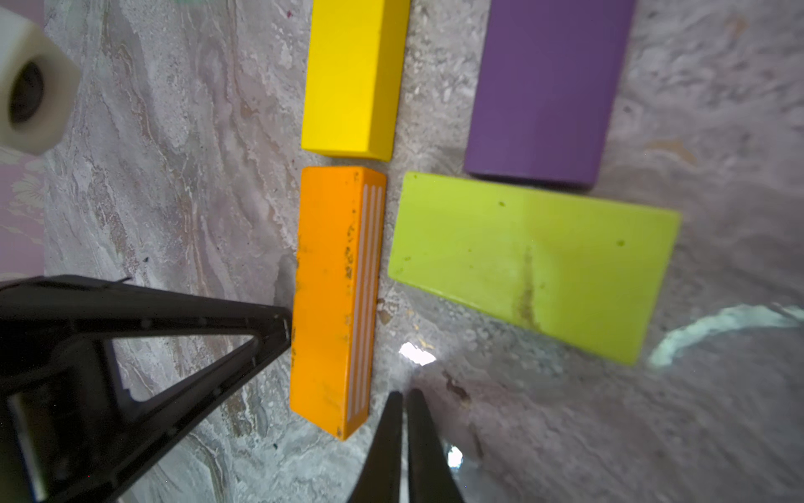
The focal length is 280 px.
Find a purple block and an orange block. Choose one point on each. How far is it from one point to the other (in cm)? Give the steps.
Purple block: at (554, 51), depth ≈ 6.0 cm
Orange block: at (341, 212), depth ≈ 9.2 cm
Offset across the image ≈ 5.9 cm
Depth offset = 9.2 - 6.0 = 3.2 cm
Distance = √(offset across the image² + depth offset²) = √(5.9² + 3.2²) = 6.7 cm
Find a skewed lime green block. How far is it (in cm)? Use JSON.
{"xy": [557, 263], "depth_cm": 6.2}
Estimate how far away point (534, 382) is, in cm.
7.9
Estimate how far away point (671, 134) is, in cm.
6.3
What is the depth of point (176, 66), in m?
0.170
